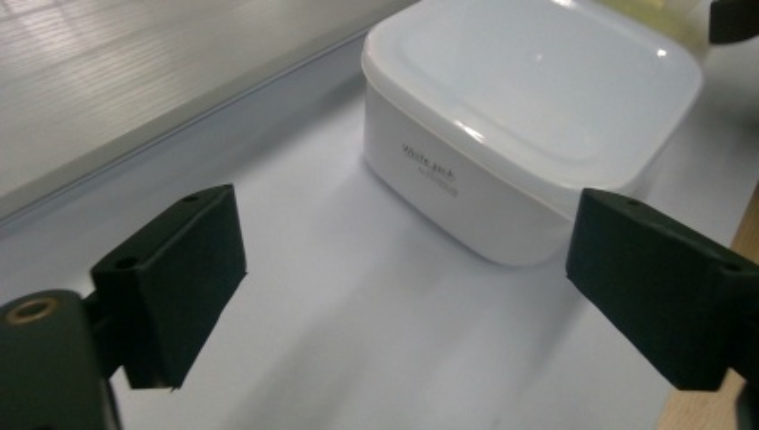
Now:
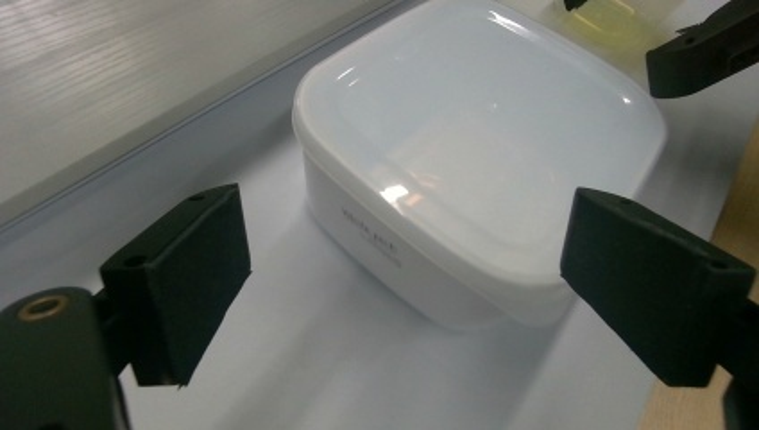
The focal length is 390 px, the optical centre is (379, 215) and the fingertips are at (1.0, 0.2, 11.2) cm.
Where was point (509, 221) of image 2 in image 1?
[564, 144]
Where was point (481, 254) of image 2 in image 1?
[541, 167]
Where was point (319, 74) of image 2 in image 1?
[384, 28]
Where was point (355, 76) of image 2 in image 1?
[417, 29]
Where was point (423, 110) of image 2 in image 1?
[479, 57]
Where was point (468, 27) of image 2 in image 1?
out of view
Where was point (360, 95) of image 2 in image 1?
[423, 44]
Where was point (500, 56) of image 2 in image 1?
[545, 20]
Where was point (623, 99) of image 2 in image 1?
[659, 52]
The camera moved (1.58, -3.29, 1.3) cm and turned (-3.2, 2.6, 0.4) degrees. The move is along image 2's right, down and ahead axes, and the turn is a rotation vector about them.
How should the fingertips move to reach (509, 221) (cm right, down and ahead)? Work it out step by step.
In image 1: (564, 144)
Lens distortion: small
With the camera's turn undone = (564, 144) rotated by (3.2, -2.6, -0.4) degrees = (544, 122)
Parallax in y = 122 − 221 = -99 px
Pixels from centre = 122 − 215 = -93 px
Depth = (focal length × move down − pixels from centre × move ahead) ÷ parallax = (390 × (-3.29) − (-93) × 1.3) ÷ (-99) = (-1283.1 − (-120.9)) ÷ (-99) = -1162.2 ÷ (-99) = 11.7 cm
Right of the camera = (x − centre x) × depth ÷ focal length = (509 − 379) × 11.7 ÷ 390 = 3.9 cm
Down from the camera = (y − centre y) × depth ÷ focal length = (221 − 215) × 11.7 ÷ 390 = 0.2 cm
From the fingertips = (right, down, depth) − fingertips = (3.9, 0.2, 11.7) − (1.0, 0.2, 11.2) = (2.9, 0.0, 0.5) cm
Between the fingers? maybe
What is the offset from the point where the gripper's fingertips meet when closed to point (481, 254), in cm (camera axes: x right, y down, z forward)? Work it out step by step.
In image 1: (541, 167)
Lens distortion: small
With the camera's turn undone = (541, 167) rotated by (3.2, -2.6, -0.4) degrees = (521, 145)
Parallax in y = 145 − 254 = -109 px
Pixels from centre = 145 − 215 = -70 px
Depth = (focal length × move down − pixels from centre × move ahead) ÷ parallax = (390 × (-3.29) − (-70) × 1.3) ÷ (-109) = (-1283.1 − (-91)) ÷ (-109) = -1192.1 ÷ (-109) = 10.9 cm
Right of the camera = (x − centre x) × depth ÷ focal length = (481 − 379) × 10.9 ÷ 390 = 2.9 cm
Down from the camera = (y − centre y) × depth ÷ focal length = (254 − 215) × 10.9 ÷ 390 = 1.1 cm
From the fingertips = (right, down, depth) − fingertips = (2.9, 1.1, 10.9) − (1.0, 0.2, 11.2) = (1.9, 0.9, -0.3) cm
Between the fingers? yes
